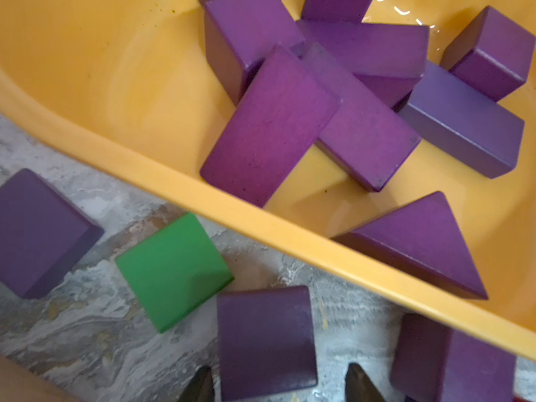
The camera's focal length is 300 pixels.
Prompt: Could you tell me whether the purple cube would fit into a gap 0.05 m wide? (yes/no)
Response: Yes

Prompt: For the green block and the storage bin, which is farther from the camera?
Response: The green block

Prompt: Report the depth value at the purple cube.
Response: 0.094 m

